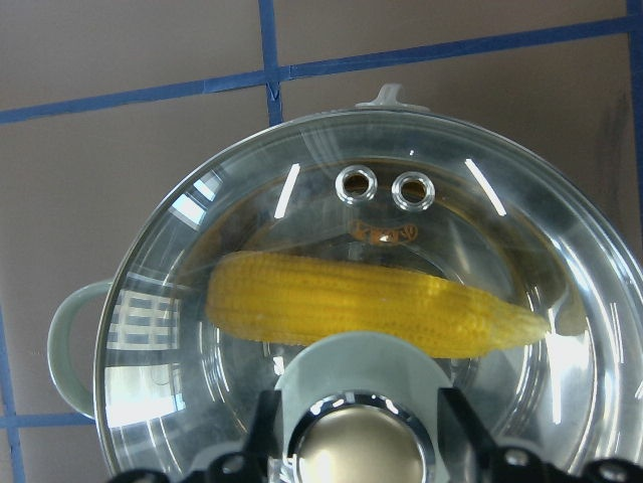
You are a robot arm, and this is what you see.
the lid near (407,190) side relative to gripper (left/right):
right
the corn near (268,297) side relative to gripper (left/right):
left
Vertical TCP aim correction toward the lid near (407,190) (wrist cam):
up
